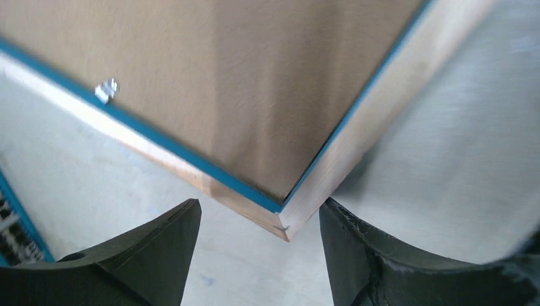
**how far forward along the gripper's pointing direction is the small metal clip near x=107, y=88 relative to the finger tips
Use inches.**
That'd be 2.1 in.

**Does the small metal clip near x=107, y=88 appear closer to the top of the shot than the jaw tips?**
Yes.

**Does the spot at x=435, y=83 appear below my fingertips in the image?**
No.

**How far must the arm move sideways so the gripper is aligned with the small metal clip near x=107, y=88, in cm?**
Should be 8.8 cm left.

